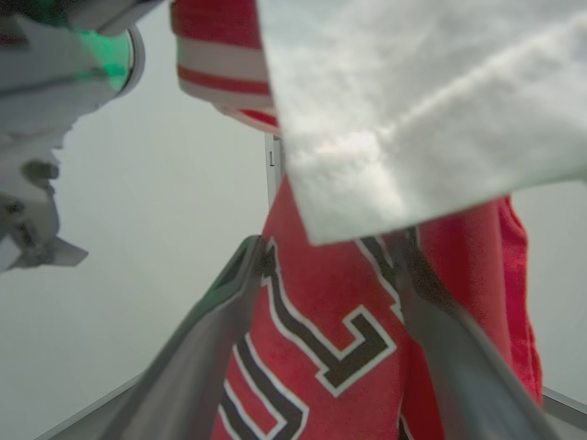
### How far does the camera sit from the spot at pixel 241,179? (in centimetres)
71.2

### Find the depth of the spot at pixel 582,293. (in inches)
19.3

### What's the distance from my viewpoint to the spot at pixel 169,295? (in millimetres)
661

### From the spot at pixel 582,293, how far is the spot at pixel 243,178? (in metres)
0.670

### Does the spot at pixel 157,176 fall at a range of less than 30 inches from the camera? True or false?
True

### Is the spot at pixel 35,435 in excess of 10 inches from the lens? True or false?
True

